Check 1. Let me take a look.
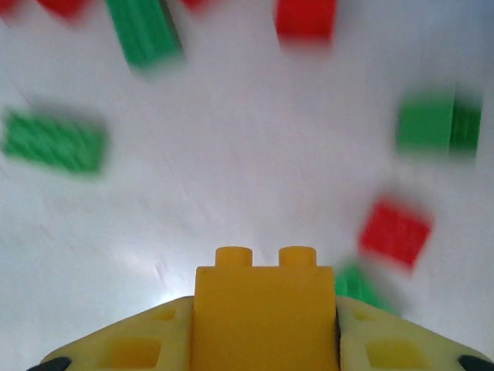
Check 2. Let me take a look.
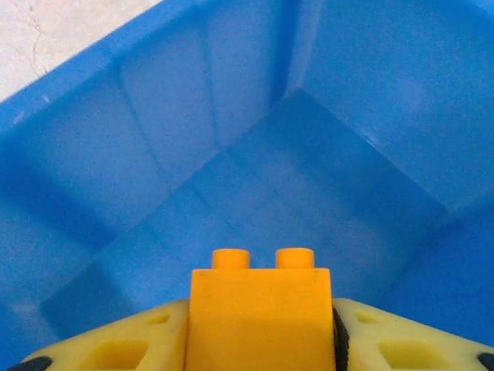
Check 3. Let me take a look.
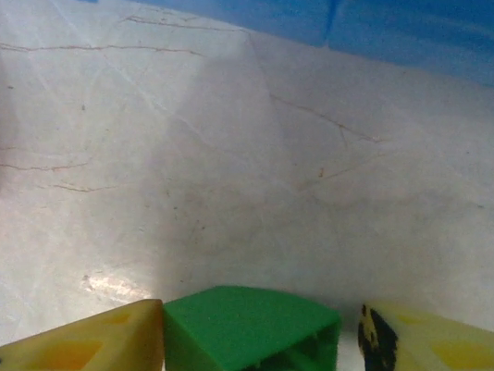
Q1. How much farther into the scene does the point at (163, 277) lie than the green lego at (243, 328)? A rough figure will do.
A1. 2 centimetres.

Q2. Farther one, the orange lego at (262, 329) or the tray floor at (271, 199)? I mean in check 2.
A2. The tray floor.

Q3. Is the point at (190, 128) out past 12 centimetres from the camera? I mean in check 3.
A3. No.

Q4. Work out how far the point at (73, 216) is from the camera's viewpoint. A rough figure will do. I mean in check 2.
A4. 16 centimetres.

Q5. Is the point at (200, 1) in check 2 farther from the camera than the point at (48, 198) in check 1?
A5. No.

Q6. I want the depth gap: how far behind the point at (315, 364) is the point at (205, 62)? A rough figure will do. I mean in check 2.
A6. 8 centimetres.

